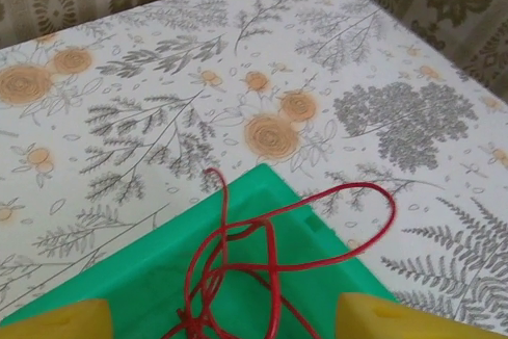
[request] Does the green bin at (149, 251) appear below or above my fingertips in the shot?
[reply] above
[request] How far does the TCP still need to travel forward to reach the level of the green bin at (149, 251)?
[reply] 0.05m
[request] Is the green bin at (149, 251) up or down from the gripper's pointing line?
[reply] down
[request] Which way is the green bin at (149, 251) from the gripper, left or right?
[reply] left
